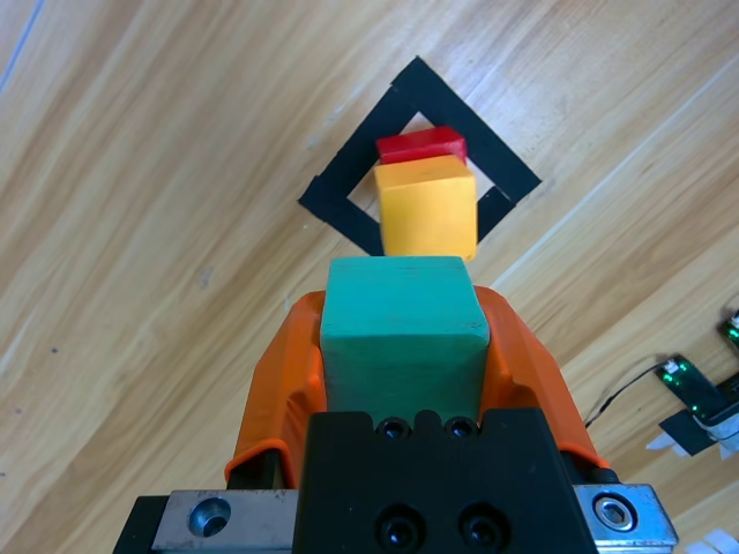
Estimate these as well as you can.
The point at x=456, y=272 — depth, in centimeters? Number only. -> 12.8
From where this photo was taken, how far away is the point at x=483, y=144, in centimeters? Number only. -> 25.6
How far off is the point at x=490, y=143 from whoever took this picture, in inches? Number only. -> 10.1
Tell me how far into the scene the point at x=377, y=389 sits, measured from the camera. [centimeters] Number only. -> 11.7
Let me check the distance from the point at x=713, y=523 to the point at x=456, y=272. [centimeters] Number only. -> 47.7
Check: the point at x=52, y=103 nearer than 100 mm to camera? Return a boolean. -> false
